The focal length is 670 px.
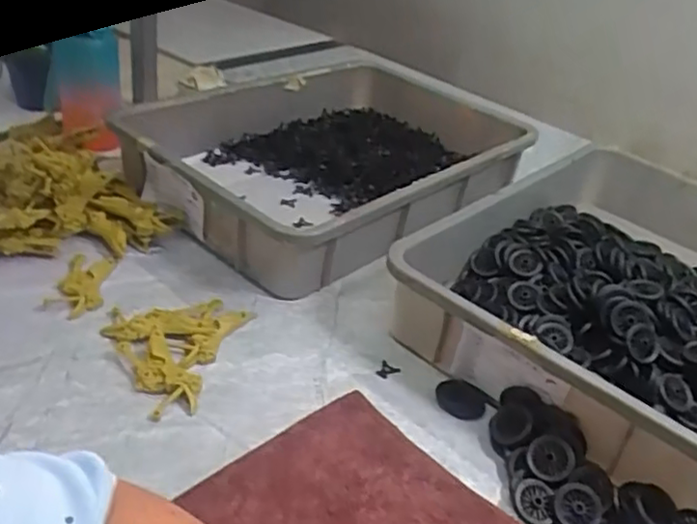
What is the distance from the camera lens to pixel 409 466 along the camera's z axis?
0.572m

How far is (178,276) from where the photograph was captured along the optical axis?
2.477 ft

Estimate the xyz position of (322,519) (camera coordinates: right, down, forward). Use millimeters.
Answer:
(-20, 197, 517)

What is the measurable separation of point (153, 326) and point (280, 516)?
247 millimetres

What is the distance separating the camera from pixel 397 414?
0.631 metres

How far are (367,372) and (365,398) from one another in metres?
0.047

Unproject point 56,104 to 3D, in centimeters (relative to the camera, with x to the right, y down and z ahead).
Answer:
(-44.4, -23.8, 102.4)

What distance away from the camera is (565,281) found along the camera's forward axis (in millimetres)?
750

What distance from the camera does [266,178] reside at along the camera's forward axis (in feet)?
3.333

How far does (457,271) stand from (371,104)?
0.499m

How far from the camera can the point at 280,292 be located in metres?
0.782

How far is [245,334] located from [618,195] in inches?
26.19

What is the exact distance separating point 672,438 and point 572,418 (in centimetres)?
9.1

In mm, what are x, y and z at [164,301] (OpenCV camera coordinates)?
(-200, 42, 733)

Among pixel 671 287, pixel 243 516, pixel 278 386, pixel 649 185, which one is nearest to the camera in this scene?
pixel 243 516

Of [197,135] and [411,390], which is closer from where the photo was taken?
[411,390]

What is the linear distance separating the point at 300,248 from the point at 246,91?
0.461 meters

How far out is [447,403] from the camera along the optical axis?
64.6 cm

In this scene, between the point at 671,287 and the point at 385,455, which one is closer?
the point at 385,455

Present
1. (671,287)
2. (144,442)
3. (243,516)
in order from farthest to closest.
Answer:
(671,287) → (144,442) → (243,516)

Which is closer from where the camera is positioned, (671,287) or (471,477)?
(471,477)

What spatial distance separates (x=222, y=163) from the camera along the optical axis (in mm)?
1032

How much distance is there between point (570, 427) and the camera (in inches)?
23.27
